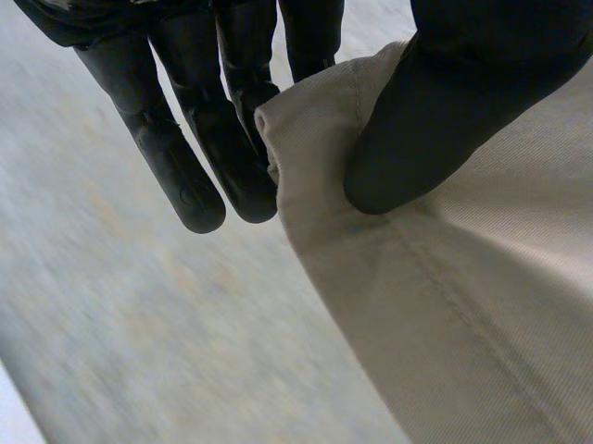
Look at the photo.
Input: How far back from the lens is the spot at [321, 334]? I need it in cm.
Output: approximately 55.7 centimeters
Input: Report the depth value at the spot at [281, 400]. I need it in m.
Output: approximately 0.535 meters
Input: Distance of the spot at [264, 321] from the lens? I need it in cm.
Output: approximately 55.2 centimeters
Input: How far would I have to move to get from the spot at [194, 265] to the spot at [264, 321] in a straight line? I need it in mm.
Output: approximately 138 millimeters
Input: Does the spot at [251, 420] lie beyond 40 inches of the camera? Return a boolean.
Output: false
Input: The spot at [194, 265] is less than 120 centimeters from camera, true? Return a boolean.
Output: true
